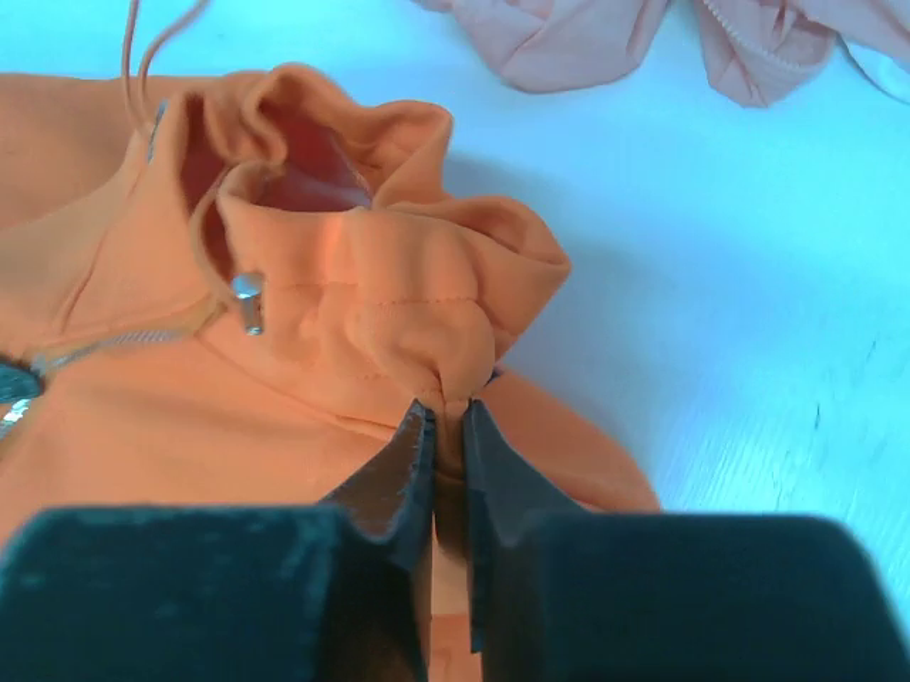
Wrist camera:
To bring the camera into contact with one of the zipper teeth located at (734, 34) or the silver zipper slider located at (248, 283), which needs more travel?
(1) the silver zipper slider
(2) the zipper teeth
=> (2)
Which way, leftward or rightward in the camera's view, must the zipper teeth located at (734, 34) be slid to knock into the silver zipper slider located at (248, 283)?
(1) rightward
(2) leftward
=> (2)
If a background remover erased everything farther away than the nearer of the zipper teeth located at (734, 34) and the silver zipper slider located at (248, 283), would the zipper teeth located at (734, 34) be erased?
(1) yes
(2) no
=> (1)
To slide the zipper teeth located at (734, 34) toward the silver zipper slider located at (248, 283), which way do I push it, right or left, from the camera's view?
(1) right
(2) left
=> (2)
